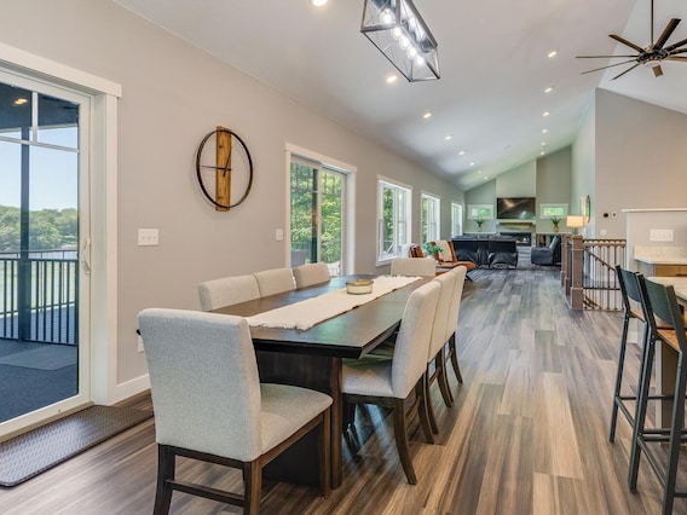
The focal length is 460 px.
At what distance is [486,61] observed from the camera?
5577mm

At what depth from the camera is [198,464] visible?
2265mm

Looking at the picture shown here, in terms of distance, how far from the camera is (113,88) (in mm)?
2963

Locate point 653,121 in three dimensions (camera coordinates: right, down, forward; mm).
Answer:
(6130, -2688, 9005)

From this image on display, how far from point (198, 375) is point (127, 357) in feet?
6.33

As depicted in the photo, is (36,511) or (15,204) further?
(15,204)

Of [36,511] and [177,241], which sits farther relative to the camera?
[177,241]

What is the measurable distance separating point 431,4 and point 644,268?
9.74 feet

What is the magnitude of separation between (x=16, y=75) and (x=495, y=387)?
3562 millimetres

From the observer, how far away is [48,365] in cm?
289

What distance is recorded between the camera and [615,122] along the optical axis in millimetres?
9265

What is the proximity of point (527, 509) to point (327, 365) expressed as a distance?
100 cm

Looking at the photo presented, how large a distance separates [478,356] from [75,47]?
3812 millimetres

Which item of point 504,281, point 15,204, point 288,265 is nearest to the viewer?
point 15,204

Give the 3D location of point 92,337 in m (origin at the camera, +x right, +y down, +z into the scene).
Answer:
(-1.61, 0.52, 3.03)

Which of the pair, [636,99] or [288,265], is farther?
[636,99]

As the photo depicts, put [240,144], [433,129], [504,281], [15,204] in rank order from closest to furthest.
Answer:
[15,204] < [240,144] < [433,129] < [504,281]

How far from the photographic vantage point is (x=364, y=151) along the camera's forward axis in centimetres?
718

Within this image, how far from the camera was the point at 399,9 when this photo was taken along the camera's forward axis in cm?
271

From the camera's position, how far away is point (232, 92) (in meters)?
4.02

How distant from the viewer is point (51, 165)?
110 inches

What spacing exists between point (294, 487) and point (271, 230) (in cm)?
299

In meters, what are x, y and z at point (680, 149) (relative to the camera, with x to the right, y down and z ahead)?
(6.54, -2.10, 8.84)
